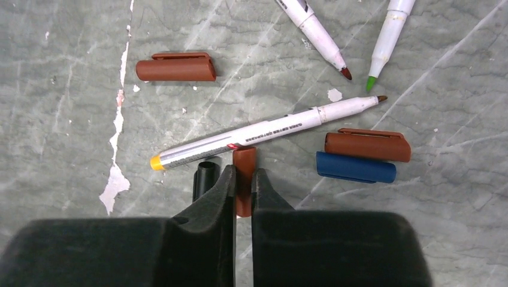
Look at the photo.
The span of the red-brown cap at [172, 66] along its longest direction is 0.041 m.
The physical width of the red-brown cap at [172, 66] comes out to 0.014 m.
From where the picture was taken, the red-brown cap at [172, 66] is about 0.133 m away.
